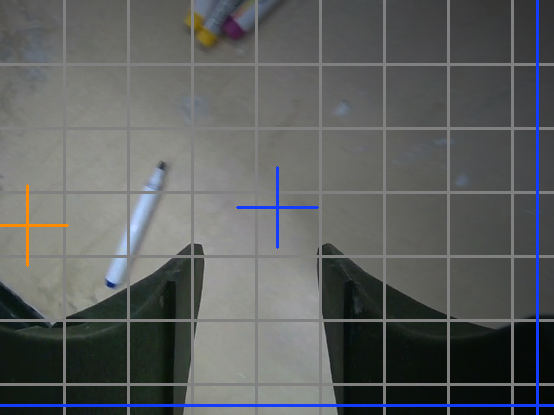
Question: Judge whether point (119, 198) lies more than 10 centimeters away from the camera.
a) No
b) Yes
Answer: b

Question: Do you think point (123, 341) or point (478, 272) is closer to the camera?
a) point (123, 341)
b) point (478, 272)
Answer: a

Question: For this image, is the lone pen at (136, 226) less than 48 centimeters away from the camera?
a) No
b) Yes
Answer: b

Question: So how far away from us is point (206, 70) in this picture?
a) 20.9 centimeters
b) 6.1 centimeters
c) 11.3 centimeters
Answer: a

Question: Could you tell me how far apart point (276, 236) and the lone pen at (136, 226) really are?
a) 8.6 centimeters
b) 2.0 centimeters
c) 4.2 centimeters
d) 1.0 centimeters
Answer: a

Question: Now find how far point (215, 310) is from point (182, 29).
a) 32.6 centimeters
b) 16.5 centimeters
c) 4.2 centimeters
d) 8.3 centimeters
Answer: b

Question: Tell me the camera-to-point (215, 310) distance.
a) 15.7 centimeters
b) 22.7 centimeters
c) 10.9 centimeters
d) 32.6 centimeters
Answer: b

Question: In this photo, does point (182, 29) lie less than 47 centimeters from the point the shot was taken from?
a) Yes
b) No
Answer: a

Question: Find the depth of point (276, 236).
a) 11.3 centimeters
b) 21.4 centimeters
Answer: b

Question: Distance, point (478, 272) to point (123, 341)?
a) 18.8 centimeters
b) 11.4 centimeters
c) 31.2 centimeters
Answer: a

